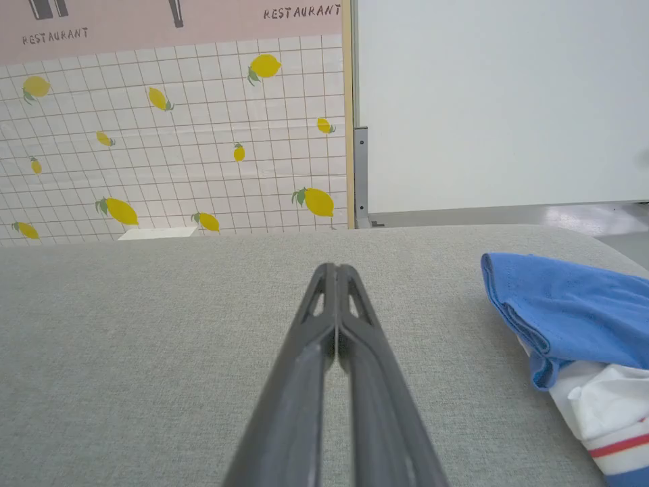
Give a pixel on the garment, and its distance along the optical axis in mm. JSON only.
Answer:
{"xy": [621, 331], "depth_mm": 217}

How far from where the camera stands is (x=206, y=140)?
88.3 centimetres

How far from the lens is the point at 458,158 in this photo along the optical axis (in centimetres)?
106.1

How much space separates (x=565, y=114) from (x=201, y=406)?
123.0 centimetres

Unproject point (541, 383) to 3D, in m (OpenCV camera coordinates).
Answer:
(0.137, 0.088, 0.208)

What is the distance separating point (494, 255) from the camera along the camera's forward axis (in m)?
0.27

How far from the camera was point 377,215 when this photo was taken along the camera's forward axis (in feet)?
3.83

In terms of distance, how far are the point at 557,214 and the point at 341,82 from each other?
0.94 m

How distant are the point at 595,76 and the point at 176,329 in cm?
125.9

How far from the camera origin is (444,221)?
1.20m

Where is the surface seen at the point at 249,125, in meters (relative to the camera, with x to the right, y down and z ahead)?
(-0.195, -0.305, 0.863)

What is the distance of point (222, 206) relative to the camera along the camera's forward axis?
979 millimetres

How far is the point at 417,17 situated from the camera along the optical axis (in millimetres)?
866

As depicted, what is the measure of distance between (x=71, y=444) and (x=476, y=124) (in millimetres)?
1126

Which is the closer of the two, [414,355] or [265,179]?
[414,355]

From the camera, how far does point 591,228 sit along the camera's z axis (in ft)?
3.78

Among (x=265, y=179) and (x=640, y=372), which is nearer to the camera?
(x=640, y=372)

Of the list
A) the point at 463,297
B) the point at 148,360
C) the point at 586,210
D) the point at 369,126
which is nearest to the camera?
the point at 148,360
